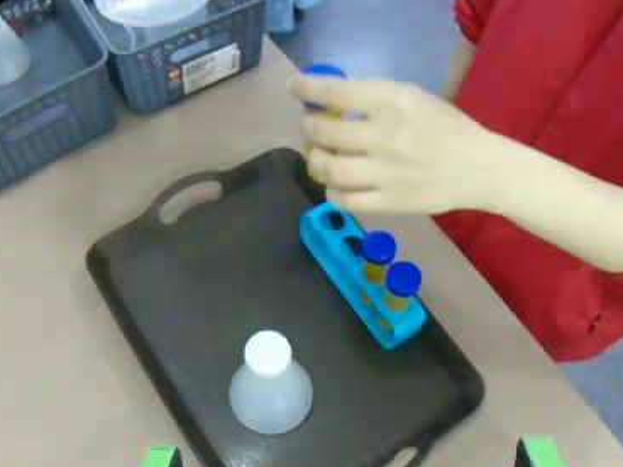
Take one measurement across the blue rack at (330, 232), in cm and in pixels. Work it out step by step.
Real span ≈ 17.2 cm
Edges: (310, 210), (411, 336)
Apparent span = √((411 - 310)² + (336 - 210)²) = 161 px
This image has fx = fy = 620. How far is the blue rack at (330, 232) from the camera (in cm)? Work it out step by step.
Distance from the camera = focal length · real span / apparent span = 620 · 17.2 / 161 = 66.2 cm
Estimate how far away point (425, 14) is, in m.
2.285
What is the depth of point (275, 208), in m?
0.726
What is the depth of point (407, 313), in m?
0.617
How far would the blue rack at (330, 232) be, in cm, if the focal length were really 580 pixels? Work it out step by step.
Distance from the camera = focal length · real span / apparent span = 580 · 17.2 / 161 = 62.0 cm
